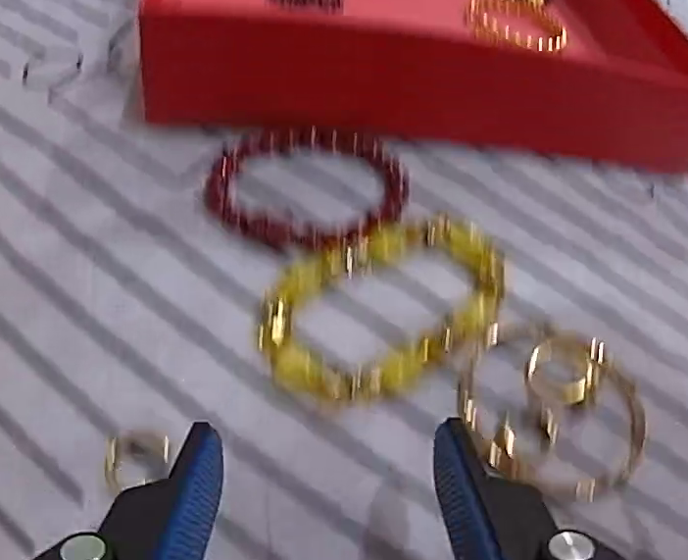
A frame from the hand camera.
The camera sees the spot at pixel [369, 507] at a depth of 14.3 centimetres.
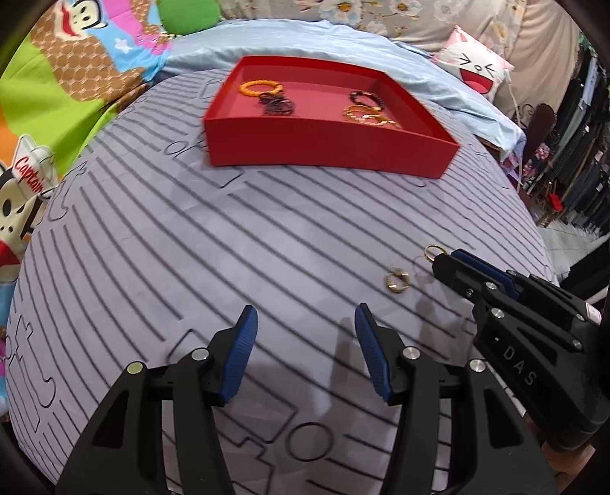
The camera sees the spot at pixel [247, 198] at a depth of 17.8 centimetres.
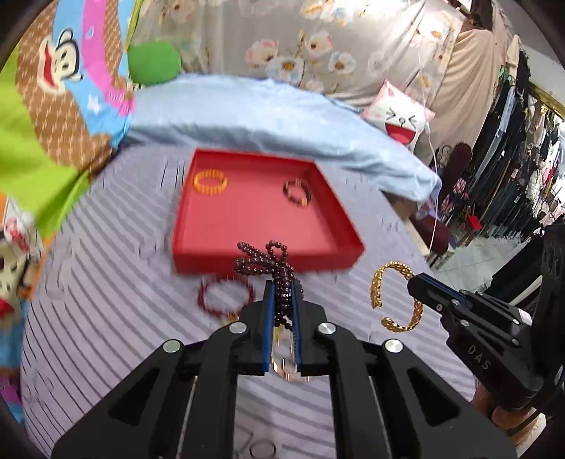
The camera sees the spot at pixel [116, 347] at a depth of 15.5 centimetres.
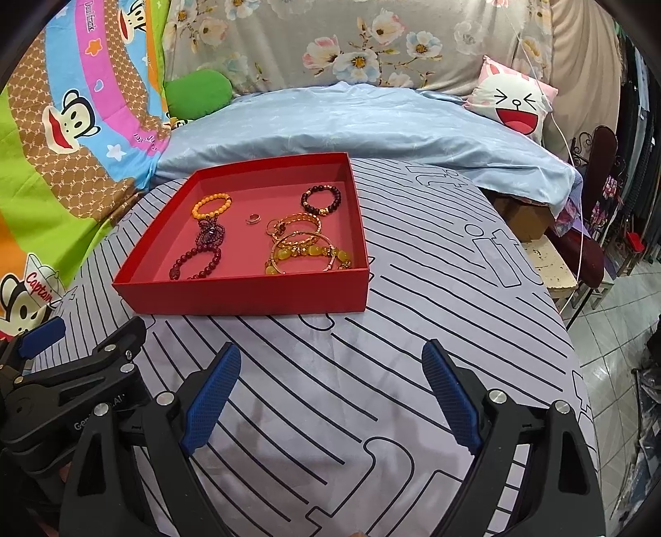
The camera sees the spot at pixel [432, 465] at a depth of 12.4 centimetres.
